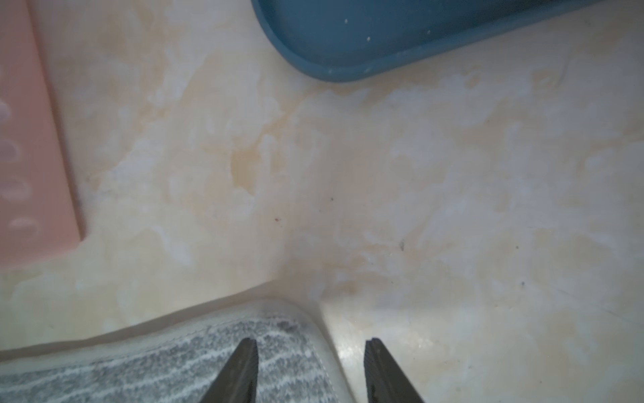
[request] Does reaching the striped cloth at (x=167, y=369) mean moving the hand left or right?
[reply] left
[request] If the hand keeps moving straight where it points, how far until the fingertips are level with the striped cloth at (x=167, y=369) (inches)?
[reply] roughly 0.4 inches
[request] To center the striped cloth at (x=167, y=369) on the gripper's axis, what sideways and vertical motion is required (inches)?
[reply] left: 3.3 inches / down: 1.6 inches
